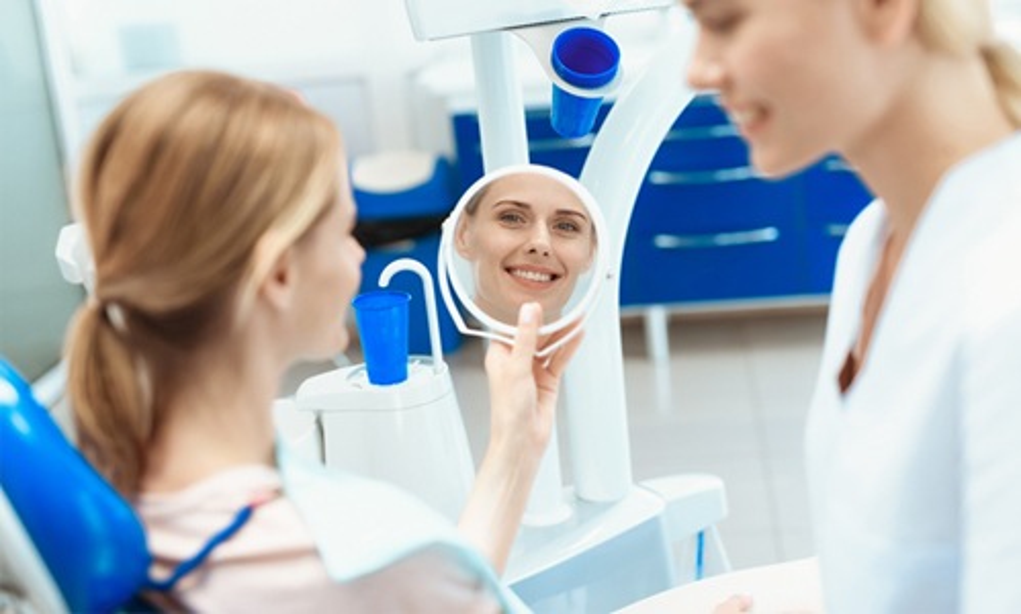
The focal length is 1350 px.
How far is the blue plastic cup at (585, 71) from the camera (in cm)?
152.9
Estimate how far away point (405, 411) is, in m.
1.596
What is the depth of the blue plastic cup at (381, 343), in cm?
156.5
